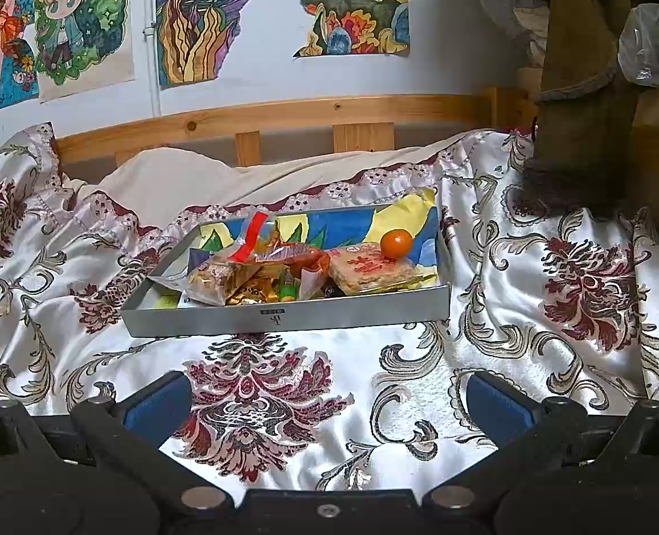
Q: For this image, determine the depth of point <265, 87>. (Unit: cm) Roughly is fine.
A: 81 cm.
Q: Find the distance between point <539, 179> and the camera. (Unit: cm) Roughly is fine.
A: It's roughly 45 cm from the lens.
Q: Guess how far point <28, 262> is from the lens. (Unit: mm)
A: Depth: 557 mm.
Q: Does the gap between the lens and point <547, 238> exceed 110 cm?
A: Nope.
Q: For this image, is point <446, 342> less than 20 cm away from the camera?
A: Nope.
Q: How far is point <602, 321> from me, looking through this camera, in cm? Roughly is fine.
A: That's 33 cm.
